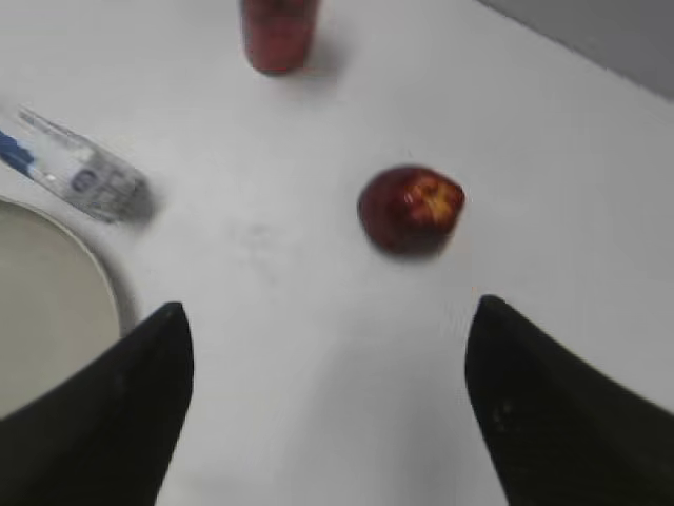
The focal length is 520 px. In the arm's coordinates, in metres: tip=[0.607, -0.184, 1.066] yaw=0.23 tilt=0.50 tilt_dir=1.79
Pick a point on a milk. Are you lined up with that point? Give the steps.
Milk: at (79, 174)
Where the gripper would land: (325, 294)
Gap right in the picture ≈ -0.144 m
Gap up in the picture ≈ 0.075 m
Picture right, in the arm's axes = (cos(yaw), sin(yaw)) = (cos(0.23), sin(0.23)) = (0.974, 0.228)
Picture up, in the arm's axes = (-sin(yaw), cos(yaw)) = (-0.228, 0.974)
Move = gap right · picture right + gap up · picture up = -0.144 · (0.974, 0.228) + 0.075 · (-0.228, 0.974) = (-0.157, 0.040) m
Goal = tip + move = (0.607, -0.184) + (-0.157, 0.040) = (0.450, -0.144) m
Distance to move = √((-0.157)² + 0.040²) = 0.162 m
Lined up (within 0.02 m)? 0.162 ≥ 0.02, so no
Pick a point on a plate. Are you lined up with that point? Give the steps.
Plate: at (32, 306)
Where the gripper would land: (325, 294)
Gap right in the picture ≈ -0.212 m
Gap up in the picture ≈ -0.005 m
Picture right, in the arm's axes = (cos(yaw), sin(yaw)) = (cos(0.23), sin(0.23)) = (0.974, 0.228)
Picture up, in the arm's axes = (-sin(yaw), cos(yaw)) = (-0.228, 0.974)
Move = gap right · picture right + gap up · picture up = -0.212 · (0.974, 0.228) + (-0.005) · (-0.228, 0.974) = (-0.205, -0.053) m
Goal = tip + move = (0.607, -0.184) + (-0.205, -0.053) = (0.402, -0.237) m
Distance to move = √((-0.205)² + (-0.053)²) = 0.212 m
Lined up (within 0.02 m)? 0.212 ≥ 0.02, so no
